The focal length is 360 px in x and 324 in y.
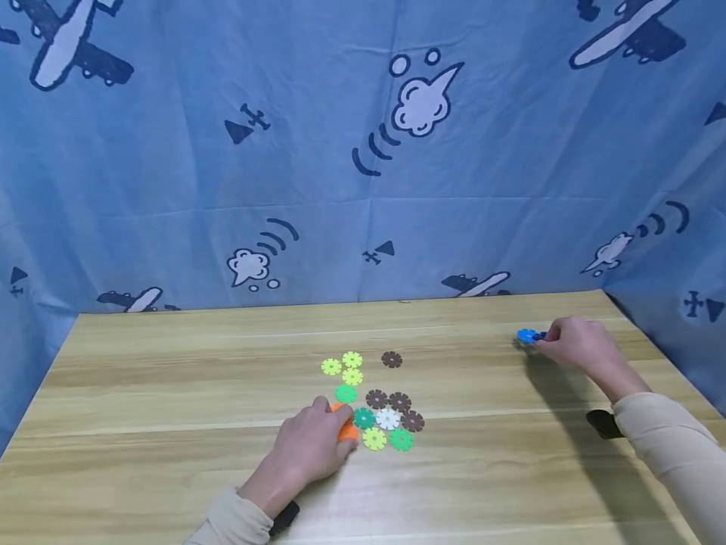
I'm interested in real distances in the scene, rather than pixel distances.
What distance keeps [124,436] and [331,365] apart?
1.049 feet

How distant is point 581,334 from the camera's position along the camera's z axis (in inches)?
20.87

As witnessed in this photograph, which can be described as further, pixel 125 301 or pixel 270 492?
pixel 125 301

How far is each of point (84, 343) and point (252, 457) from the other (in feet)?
1.239

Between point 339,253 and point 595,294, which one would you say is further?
point 595,294

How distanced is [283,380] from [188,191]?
0.350 metres

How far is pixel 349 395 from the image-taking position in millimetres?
551

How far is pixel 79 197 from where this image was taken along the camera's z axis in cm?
45.5

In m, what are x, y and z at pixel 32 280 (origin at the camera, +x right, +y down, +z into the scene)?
(-0.560, 0.016, 0.530)

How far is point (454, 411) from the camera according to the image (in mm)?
552

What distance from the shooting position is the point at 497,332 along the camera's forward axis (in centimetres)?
67.5

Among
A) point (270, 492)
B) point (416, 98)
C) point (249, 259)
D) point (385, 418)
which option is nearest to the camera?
point (270, 492)

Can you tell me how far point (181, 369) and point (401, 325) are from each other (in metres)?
0.388

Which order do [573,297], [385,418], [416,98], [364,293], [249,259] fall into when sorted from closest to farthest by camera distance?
[416,98] < [385,418] < [249,259] < [364,293] < [573,297]

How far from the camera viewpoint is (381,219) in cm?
58.2

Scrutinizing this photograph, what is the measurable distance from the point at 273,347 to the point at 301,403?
12.2cm

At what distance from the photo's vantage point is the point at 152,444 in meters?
0.456

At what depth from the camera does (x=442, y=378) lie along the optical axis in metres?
0.594

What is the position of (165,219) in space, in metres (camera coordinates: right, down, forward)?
(-0.303, -0.092, 0.514)

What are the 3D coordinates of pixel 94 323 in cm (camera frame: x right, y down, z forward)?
(-49.6, 10.4, 59.6)

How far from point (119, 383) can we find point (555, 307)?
30.60 inches

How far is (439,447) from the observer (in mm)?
511

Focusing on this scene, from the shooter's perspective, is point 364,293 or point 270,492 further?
point 364,293
